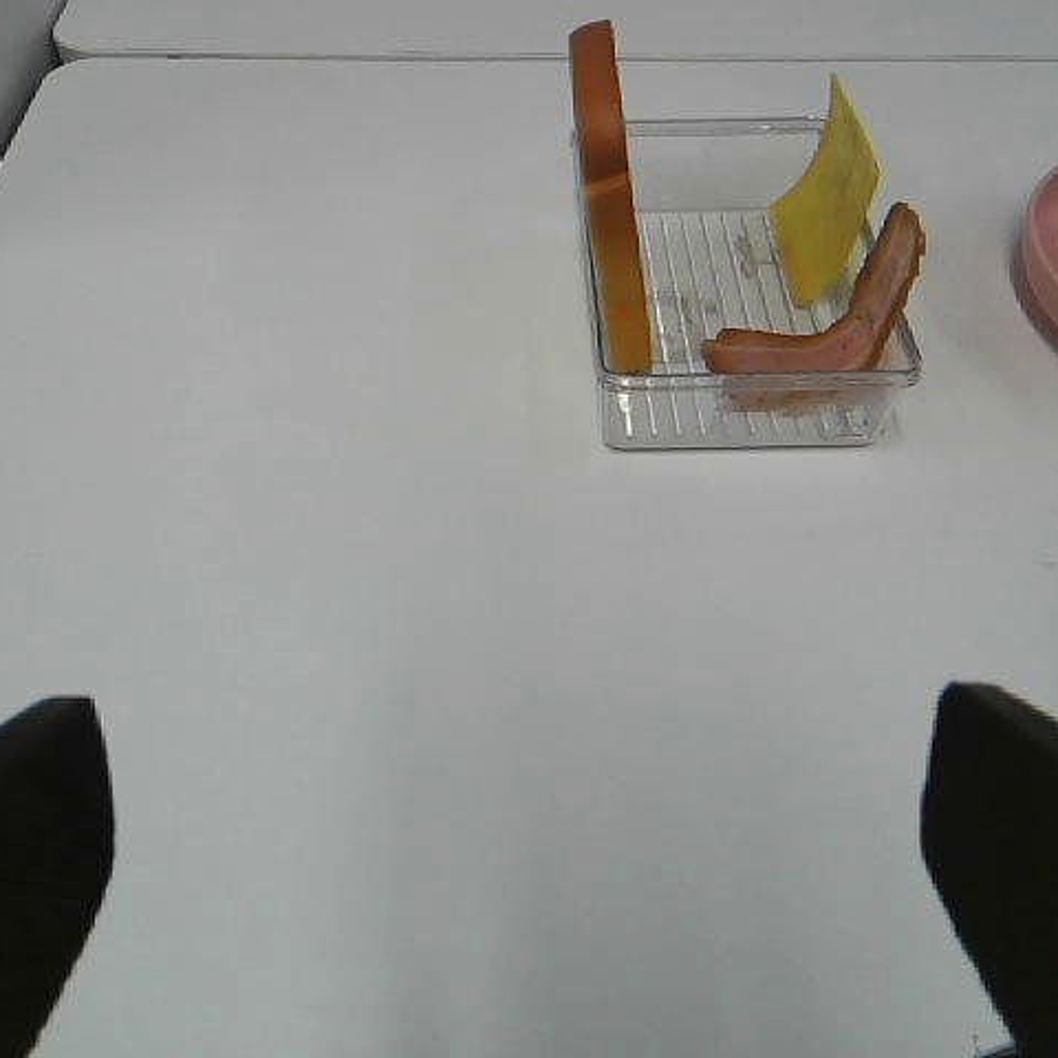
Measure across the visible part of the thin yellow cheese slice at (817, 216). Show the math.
True span: about 8.3 cm
Edges: (786, 284), (861, 124)
Span in the image = sqrt((861 - 786)^2 + (284 - 124)^2) = 177 px
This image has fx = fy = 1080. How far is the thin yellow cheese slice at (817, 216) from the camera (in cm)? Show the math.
Distance from the camera = focal length * true span / span in the image = 1080 * 8.3 / 177 = 50.6 cm
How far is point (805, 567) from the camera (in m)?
0.441
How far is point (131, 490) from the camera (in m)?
0.463
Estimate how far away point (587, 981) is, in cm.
33.5
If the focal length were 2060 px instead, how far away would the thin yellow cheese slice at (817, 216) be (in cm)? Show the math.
Distance from the camera = focal length * true span / span in the image = 2060 * 8.3 / 177 = 96.6 cm
